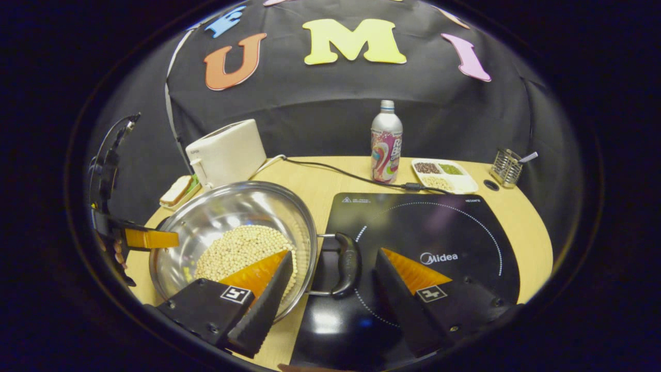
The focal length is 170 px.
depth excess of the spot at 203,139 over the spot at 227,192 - 0.066 meters
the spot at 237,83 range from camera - 0.444 meters
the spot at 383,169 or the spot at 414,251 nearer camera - The spot at 414,251
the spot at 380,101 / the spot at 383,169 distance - 0.336 meters
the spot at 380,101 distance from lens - 0.484 meters
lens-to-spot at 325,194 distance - 0.348 meters
